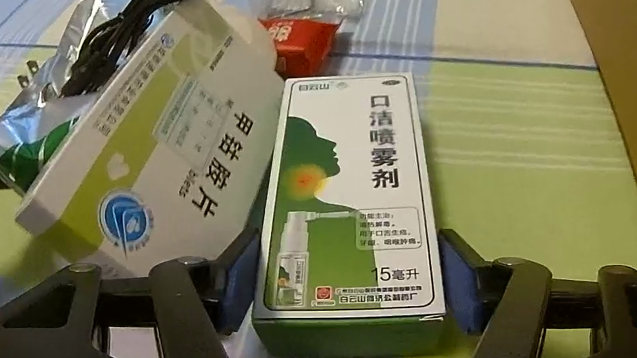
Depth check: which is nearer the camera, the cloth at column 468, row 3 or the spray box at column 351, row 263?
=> spray box
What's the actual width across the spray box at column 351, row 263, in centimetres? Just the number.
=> 4.9
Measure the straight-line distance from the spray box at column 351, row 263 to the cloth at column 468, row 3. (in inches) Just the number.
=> 8.7
